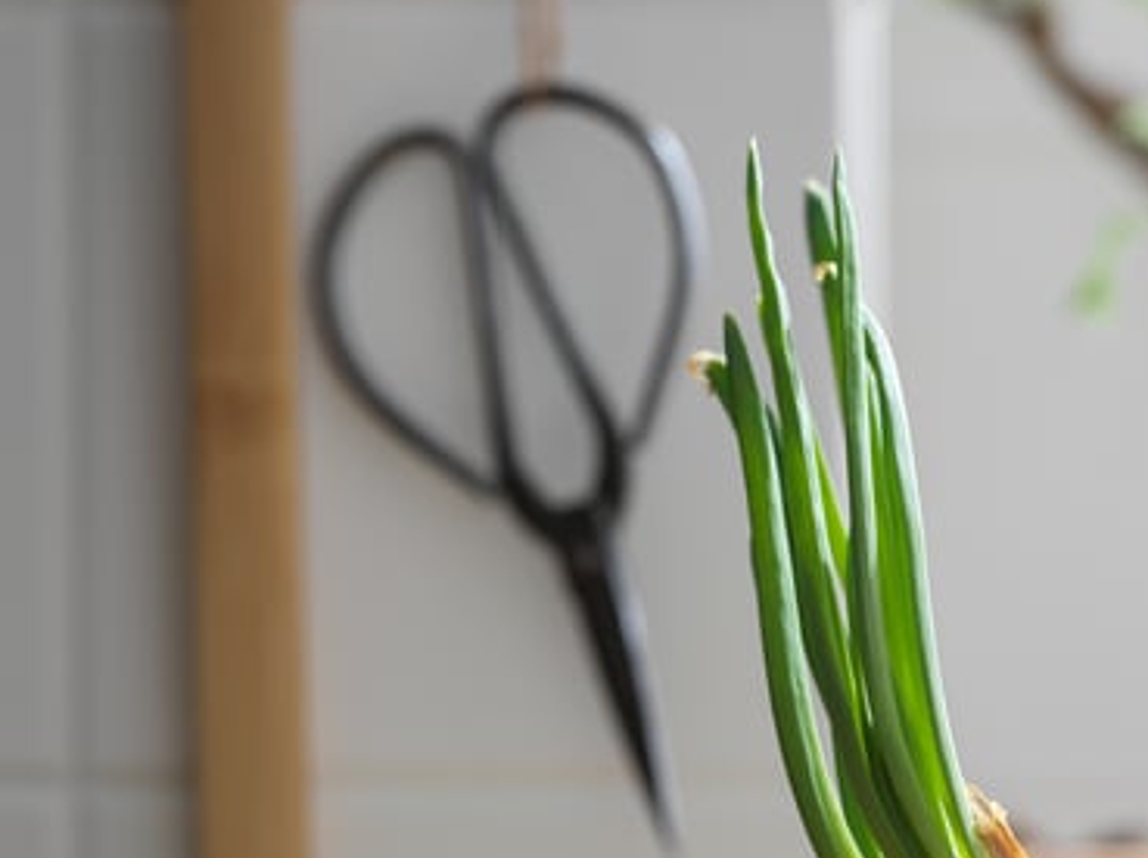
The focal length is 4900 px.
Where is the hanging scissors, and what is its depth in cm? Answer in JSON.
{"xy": [561, 337], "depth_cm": 110.9}
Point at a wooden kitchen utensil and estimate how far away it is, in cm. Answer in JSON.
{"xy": [244, 411], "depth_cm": 110.2}
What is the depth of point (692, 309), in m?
1.11
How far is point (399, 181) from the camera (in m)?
1.12
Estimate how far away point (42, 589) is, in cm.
111.2
